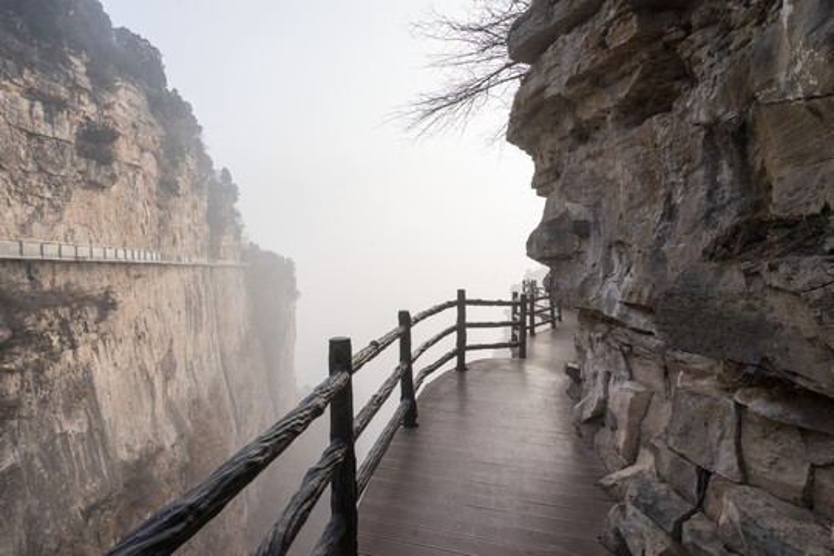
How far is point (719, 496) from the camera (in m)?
1.531
